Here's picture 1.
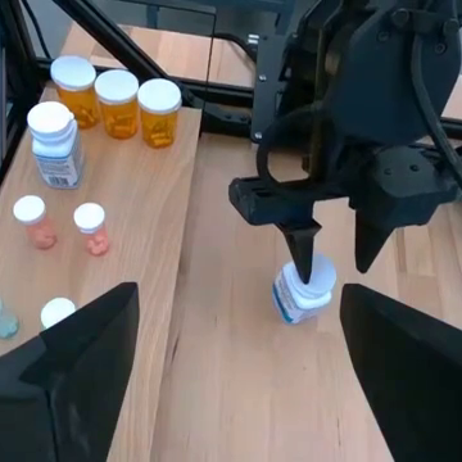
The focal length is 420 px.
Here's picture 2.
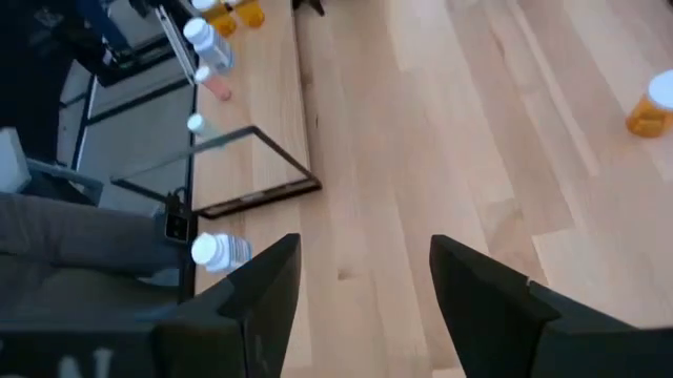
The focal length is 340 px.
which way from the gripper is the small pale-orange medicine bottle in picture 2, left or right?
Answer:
right
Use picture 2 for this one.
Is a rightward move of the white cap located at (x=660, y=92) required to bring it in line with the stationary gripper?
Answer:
Nope.
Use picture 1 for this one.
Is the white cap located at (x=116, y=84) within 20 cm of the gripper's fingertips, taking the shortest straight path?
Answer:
Nope.
